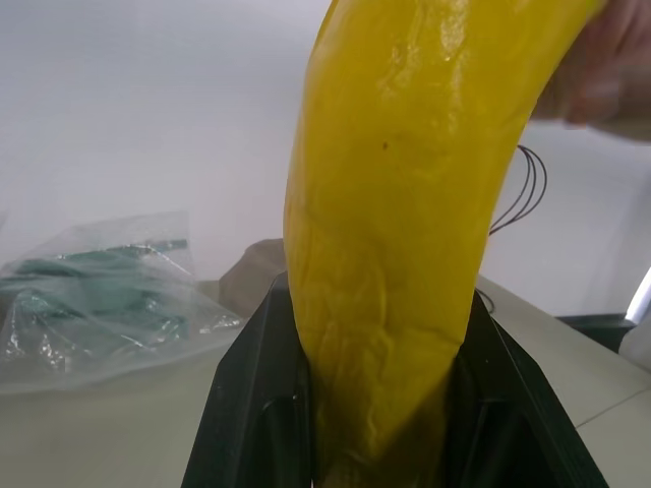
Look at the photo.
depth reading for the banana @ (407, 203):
5.2 centimeters
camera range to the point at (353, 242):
5.4 centimeters
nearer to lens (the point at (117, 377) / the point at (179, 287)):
the point at (117, 377)
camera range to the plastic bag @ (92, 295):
38.8 centimeters
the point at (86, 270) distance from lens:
41.5 centimeters
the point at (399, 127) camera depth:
5.1 centimeters
